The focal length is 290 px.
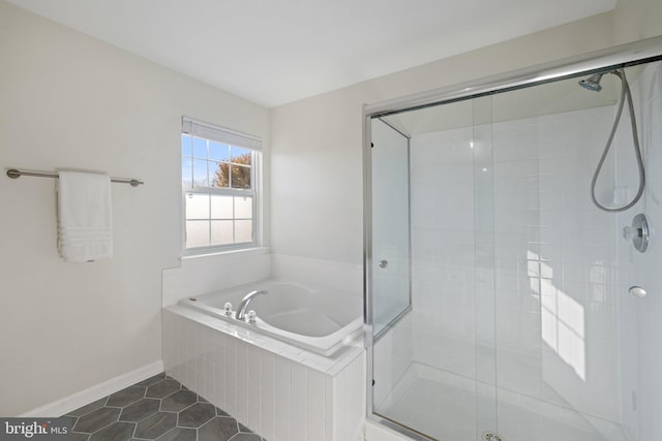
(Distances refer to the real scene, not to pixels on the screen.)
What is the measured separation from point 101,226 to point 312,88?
1983 mm

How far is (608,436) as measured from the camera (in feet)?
4.86

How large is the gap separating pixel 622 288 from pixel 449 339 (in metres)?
1.01

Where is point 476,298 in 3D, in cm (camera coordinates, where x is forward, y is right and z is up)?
(197, 100, -54)

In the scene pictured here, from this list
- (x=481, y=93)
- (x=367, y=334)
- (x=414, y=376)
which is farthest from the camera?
(x=414, y=376)

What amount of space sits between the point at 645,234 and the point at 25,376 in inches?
127

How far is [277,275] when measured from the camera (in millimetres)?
3113

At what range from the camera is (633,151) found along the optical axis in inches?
51.8

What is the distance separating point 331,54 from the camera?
6.88ft

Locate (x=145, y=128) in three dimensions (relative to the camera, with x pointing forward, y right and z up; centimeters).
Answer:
(213, -138, 68)

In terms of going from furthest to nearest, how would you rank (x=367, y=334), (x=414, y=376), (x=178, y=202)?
(x=178, y=202) > (x=414, y=376) > (x=367, y=334)

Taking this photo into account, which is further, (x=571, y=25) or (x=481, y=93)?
(x=571, y=25)

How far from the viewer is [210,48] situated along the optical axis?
201cm

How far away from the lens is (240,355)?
1.68 metres

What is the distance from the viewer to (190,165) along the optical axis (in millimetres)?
2527

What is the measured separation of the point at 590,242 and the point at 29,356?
322cm

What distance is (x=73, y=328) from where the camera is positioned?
70.6 inches

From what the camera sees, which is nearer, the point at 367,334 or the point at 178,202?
the point at 367,334

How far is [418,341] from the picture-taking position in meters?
2.10

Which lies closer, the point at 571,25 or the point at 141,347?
the point at 571,25

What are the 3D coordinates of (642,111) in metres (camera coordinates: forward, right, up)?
(1.25, 1.36, 0.48)

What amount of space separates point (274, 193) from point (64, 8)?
1.99 m

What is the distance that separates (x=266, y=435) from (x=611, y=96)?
2451 millimetres
